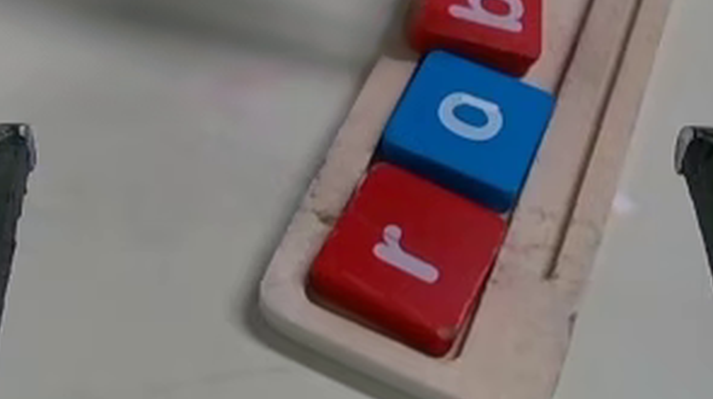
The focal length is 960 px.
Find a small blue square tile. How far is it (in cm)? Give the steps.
Position in the image: (467, 124)
Edge pixels: (402, 97), (532, 156)
Apparent size = √((532 - 402)² + (156 - 97)²) = 143 px
True size ≈ 3.2 cm
Depth = focal length × true size / apparent size = 960 × 3.2 / 143 = 21.5 cm
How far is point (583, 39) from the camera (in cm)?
24.3
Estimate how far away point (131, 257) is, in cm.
20.5
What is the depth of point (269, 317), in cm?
19.6
